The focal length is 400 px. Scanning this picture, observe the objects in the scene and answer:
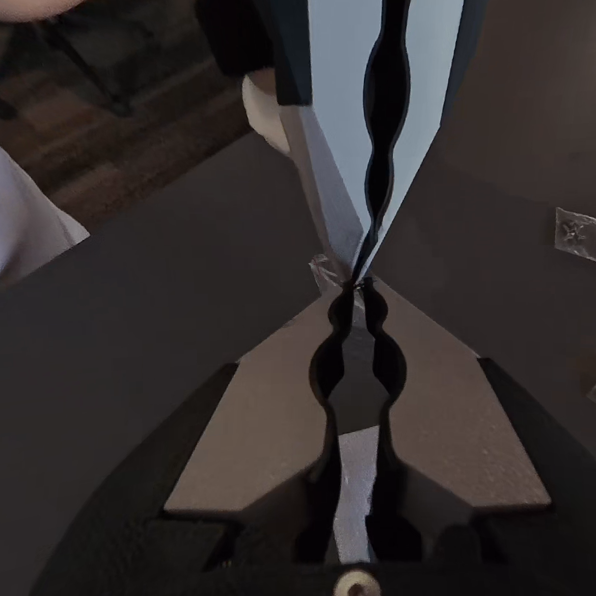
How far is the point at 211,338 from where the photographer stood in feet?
0.758

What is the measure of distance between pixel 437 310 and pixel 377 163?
130 millimetres

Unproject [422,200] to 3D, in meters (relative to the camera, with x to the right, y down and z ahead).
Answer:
(0.091, -0.069, 0.274)

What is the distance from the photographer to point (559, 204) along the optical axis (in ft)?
0.905

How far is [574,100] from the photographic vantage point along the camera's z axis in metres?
0.324

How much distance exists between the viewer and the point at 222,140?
169.1cm

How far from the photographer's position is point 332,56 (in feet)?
0.364

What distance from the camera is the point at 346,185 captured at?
0.414 feet

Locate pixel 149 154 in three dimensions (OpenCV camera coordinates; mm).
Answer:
(-533, -536, 1652)

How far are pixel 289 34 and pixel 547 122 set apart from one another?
308 mm

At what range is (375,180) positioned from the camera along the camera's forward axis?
0.461ft

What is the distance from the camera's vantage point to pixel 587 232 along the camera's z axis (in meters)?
0.265

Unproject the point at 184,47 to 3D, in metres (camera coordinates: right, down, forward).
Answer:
(-0.463, -1.088, 1.915)

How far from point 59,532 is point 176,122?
1.759 m

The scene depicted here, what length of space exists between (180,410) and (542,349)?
8.99 inches

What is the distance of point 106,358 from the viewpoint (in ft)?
0.743
